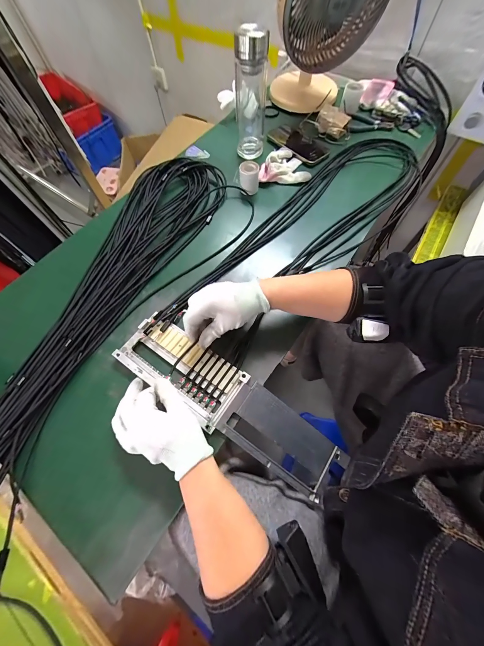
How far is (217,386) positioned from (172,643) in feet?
1.856

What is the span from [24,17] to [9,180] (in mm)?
1600

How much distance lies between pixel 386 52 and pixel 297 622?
135.2cm

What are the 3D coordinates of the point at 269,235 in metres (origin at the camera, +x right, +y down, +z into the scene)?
(0.058, -0.180, 0.504)

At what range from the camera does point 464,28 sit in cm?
66.0

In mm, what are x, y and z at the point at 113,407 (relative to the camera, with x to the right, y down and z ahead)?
(-200, 130, 380)

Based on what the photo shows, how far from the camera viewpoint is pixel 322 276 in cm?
37.5

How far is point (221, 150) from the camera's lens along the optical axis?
0.621 meters

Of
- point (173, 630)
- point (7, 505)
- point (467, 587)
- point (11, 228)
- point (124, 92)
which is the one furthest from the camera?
point (124, 92)

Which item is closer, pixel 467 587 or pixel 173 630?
pixel 467 587

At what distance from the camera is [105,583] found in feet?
0.940

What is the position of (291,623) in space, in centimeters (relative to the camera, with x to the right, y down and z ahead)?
(4.6, 28.0, 22.9)

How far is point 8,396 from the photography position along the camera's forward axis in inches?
14.11

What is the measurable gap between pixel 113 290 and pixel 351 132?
2.252 feet

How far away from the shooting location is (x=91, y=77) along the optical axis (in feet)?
4.702

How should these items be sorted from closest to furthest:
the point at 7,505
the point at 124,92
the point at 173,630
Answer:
the point at 7,505 → the point at 173,630 → the point at 124,92

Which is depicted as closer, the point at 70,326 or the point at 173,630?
the point at 70,326

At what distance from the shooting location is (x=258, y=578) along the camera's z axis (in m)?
0.244

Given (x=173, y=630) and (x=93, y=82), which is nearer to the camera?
(x=173, y=630)

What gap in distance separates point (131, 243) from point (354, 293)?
1.385 ft

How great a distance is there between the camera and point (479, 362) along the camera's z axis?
0.193m

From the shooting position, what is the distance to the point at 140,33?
110.6cm

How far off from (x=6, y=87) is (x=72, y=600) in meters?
1.123
